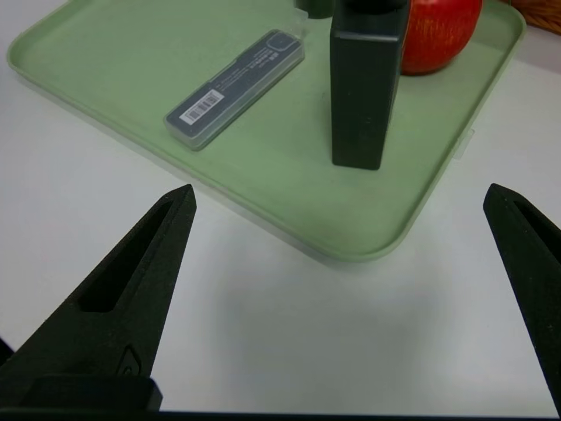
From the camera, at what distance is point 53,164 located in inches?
11.58

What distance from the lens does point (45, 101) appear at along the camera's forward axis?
0.33m

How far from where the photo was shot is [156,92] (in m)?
0.32

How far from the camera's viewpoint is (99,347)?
0.224 ft

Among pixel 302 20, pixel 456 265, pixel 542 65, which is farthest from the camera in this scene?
pixel 302 20

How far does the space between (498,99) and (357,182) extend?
0.13 m

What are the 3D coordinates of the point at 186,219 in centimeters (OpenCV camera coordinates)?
(-2.8, 0.3, 11.4)

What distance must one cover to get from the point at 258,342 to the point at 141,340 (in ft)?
0.45

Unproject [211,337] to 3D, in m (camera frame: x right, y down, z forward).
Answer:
(-0.038, 0.072, 0.216)

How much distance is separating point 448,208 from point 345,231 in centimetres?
6.8

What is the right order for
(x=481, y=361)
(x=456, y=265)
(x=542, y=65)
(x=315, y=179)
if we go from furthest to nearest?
1. (x=542, y=65)
2. (x=315, y=179)
3. (x=456, y=265)
4. (x=481, y=361)

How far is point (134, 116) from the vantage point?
30.6 centimetres

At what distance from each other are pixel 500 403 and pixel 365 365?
0.224 feet

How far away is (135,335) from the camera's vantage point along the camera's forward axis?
79 mm

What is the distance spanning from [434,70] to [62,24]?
347 mm

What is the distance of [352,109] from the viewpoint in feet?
0.68

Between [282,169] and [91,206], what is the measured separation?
135 millimetres

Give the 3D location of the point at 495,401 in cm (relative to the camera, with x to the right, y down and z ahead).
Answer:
(10.8, 9.6, 18.1)

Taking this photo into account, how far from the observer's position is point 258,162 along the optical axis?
26.9 centimetres

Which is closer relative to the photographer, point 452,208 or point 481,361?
point 481,361

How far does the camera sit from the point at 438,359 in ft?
0.64

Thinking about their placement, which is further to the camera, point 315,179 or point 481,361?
point 315,179

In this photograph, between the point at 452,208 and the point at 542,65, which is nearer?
the point at 452,208
